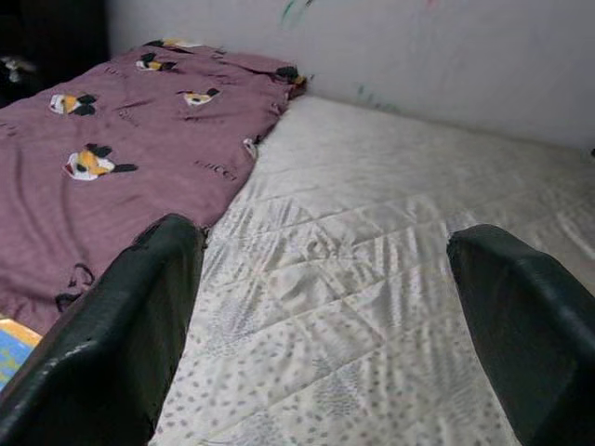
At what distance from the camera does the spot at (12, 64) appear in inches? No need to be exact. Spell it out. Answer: Forty-six inches.
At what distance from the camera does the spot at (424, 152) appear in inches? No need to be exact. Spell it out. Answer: Forty-four inches.
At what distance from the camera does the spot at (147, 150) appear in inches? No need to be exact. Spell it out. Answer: Thirty-three inches.
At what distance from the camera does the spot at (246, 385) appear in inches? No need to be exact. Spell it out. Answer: Eighteen inches.
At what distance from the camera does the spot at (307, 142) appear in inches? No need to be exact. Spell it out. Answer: Forty-one inches.
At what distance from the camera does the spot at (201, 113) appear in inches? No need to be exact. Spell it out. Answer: Forty inches.
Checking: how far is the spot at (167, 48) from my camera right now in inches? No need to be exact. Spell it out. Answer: Fifty-two inches.
